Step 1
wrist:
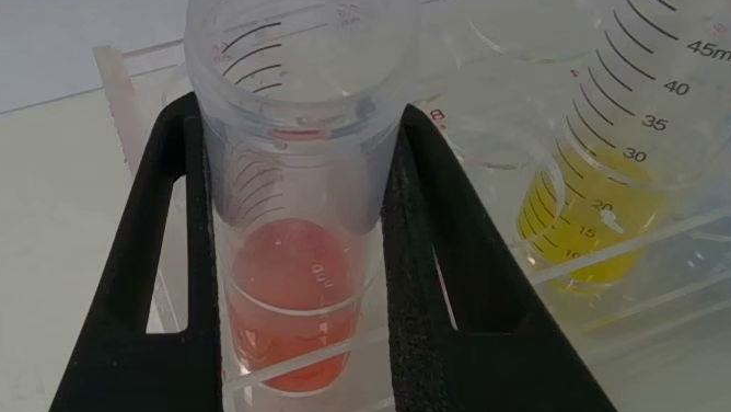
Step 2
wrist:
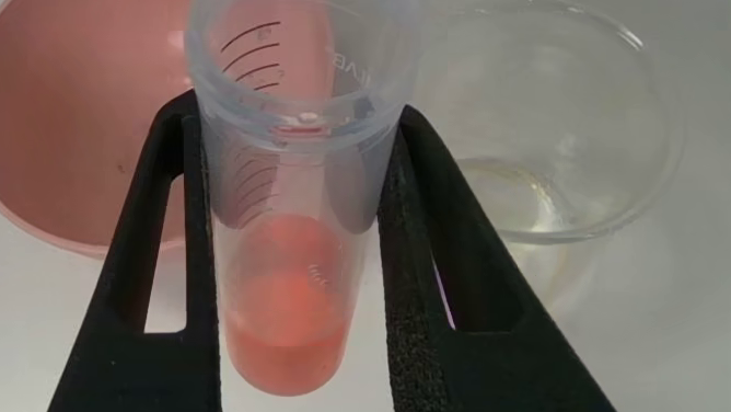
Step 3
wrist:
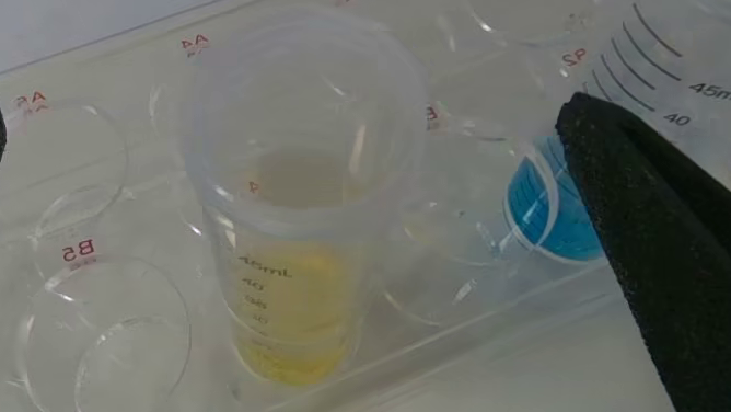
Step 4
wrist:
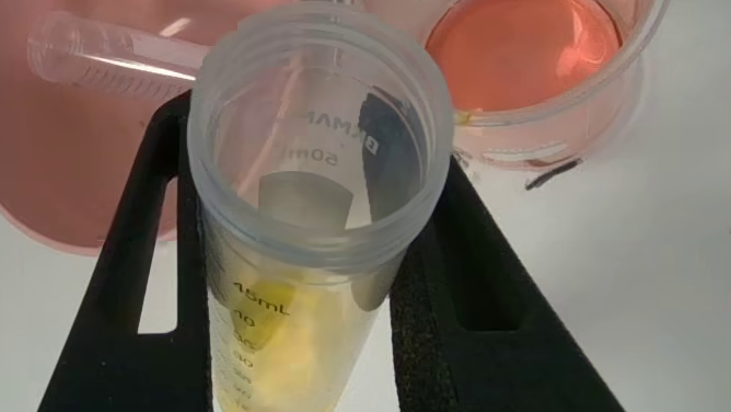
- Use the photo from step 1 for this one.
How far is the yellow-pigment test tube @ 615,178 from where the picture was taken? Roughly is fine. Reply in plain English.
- Estimated at 0.16 m.
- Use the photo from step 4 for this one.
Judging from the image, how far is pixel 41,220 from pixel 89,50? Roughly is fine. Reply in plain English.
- They're about 0.08 m apart.
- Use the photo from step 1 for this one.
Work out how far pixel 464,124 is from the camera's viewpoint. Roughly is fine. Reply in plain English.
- About 0.25 m from the camera.
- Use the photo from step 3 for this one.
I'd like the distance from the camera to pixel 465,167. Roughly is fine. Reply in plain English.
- Looks like 0.22 m.
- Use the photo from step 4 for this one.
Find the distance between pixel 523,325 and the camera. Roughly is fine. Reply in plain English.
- Close to 0.08 m.
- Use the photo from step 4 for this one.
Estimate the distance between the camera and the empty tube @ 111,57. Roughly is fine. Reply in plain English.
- That's 0.28 m.
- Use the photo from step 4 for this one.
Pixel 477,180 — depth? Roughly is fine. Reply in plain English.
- 0.28 m.
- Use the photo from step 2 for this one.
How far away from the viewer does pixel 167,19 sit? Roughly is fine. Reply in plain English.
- 0.32 m.
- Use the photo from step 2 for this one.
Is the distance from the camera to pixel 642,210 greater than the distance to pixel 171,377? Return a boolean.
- true
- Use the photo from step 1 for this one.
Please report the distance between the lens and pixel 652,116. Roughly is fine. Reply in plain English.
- Roughly 0.14 m from the viewpoint.
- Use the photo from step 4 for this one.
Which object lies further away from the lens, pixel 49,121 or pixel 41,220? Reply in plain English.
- Pixel 49,121 sits farther back.
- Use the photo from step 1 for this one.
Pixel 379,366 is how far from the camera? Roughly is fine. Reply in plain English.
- The depth is 0.19 m.
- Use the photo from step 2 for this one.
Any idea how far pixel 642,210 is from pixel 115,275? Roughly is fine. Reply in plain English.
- Straight line: 0.27 m.
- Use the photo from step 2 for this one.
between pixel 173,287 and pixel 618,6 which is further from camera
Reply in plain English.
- The more distant is pixel 618,6.
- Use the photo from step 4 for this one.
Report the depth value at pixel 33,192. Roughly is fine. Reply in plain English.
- 0.27 m or so.
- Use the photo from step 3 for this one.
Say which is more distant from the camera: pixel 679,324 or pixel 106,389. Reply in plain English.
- The farther one is pixel 106,389.
